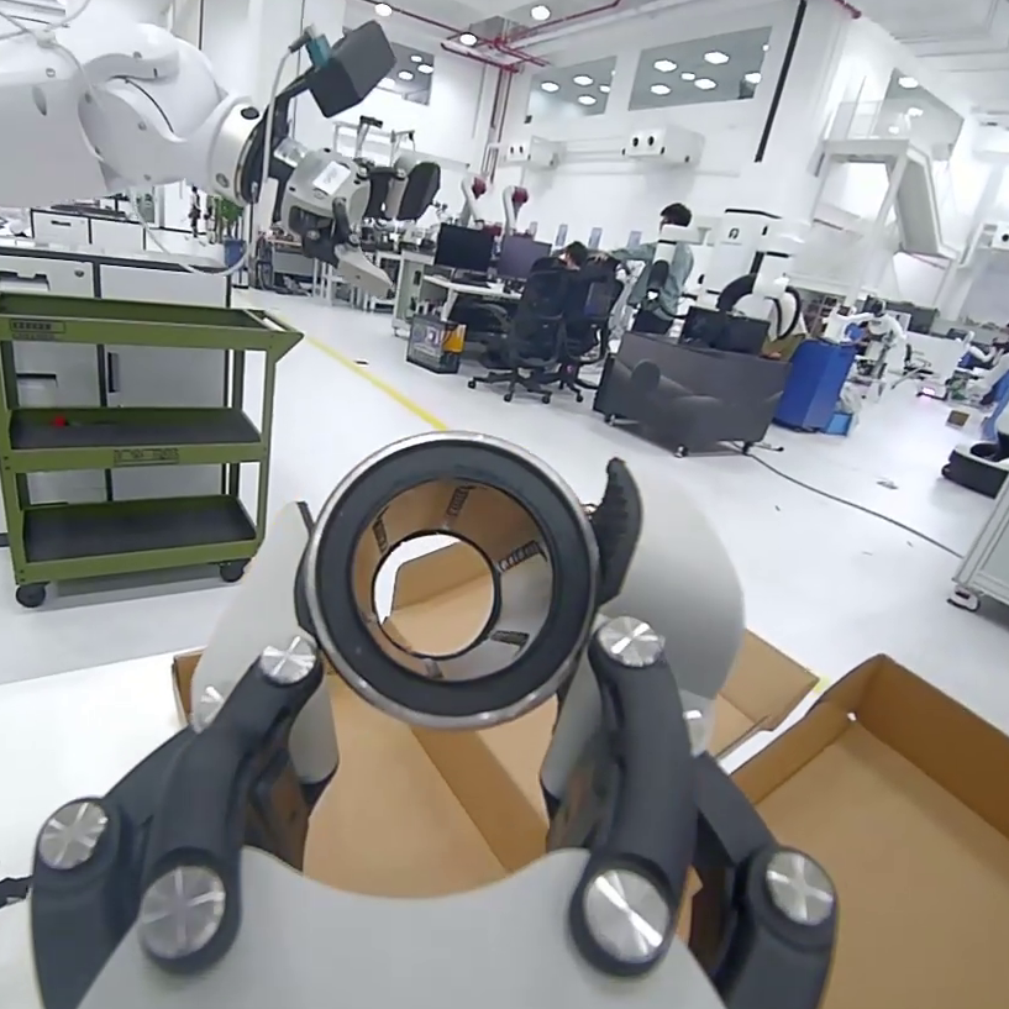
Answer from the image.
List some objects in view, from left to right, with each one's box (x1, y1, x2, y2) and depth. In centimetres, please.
1. white desk: [419, 273, 520, 324]; 384.2 cm
2. computer monitor: [433, 225, 495, 273]; 379.3 cm
3. black office chair: [468, 269, 579, 404]; 358.8 cm
4. computer monitor: [496, 235, 551, 280]; 377.2 cm
5. black office chair: [558, 273, 625, 404]; 358.0 cm
6. computer monitor: [679, 308, 769, 354]; 305.2 cm

